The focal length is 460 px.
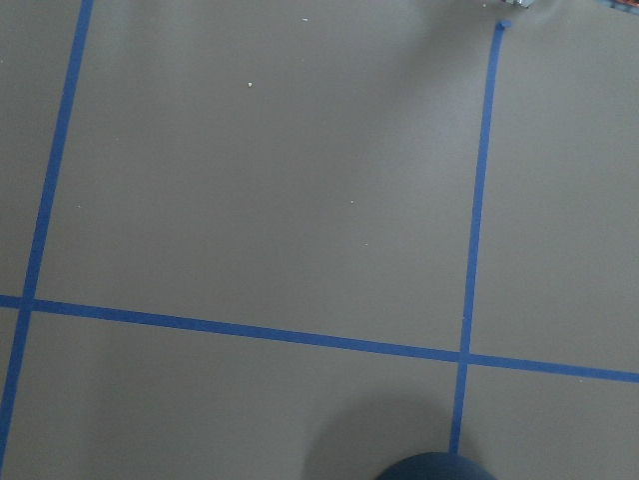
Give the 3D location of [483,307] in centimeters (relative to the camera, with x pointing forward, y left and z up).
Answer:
(46.5, -16.5, -6.6)

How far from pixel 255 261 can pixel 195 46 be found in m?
0.207

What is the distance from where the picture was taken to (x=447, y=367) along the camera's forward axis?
1.493 feet

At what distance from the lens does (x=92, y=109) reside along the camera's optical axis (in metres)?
0.411

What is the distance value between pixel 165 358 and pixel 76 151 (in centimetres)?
19.8

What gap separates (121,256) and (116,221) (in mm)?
31

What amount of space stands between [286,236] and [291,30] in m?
0.199

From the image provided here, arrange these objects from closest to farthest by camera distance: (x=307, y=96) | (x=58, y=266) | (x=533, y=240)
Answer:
(x=58, y=266)
(x=307, y=96)
(x=533, y=240)

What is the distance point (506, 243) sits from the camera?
473 mm

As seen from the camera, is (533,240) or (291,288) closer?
(291,288)

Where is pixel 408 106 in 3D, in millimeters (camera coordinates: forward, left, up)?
(463, -89, 135)

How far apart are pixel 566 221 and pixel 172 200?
399 mm

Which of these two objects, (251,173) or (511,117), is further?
(511,117)

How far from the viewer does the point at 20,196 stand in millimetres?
397

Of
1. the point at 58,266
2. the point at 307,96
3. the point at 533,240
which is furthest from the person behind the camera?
the point at 533,240

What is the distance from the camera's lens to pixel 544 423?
469mm

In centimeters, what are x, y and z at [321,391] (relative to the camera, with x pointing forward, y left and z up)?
(43.2, -0.2, -13.9)

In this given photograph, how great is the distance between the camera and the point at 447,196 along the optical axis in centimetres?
46.5

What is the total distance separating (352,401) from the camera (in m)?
0.437

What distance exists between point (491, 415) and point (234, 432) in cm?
25.1

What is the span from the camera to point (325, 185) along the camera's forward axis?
0.444 metres

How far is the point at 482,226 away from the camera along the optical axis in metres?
0.470

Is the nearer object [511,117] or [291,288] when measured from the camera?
[291,288]
